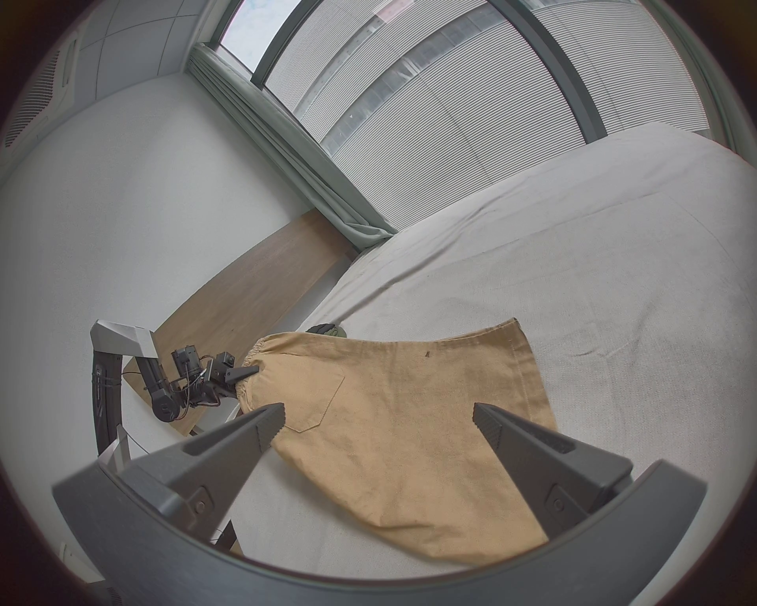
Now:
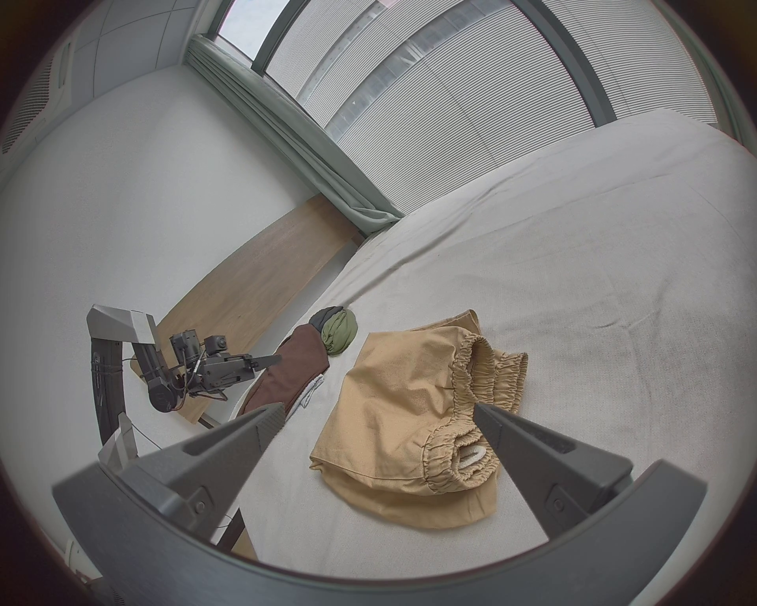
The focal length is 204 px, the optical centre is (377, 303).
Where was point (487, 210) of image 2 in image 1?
[476, 231]
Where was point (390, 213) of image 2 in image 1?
[384, 229]
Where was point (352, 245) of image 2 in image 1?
[346, 260]
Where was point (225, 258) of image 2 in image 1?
[219, 271]
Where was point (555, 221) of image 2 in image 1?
[541, 245]
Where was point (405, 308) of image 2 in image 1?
[395, 329]
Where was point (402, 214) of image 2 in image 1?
[395, 231]
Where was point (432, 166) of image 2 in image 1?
[425, 184]
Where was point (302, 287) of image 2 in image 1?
[296, 301]
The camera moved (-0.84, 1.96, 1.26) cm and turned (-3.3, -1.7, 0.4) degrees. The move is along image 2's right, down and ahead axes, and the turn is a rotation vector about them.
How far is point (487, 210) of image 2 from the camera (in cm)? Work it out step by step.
Match in image 1: (476, 231)
Lens distortion: too large to triangulate
Depth ~ 50.9 cm
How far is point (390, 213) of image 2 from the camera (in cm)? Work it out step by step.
Match in image 1: (384, 229)
Lens distortion: small
With the camera's turn undone = (384, 229) rotated by (3.3, 1.7, -0.4) degrees = (390, 215)
Shift in y = 215 - 213 = 2 px, too small to triangulate
Depth ~ 121.5 cm
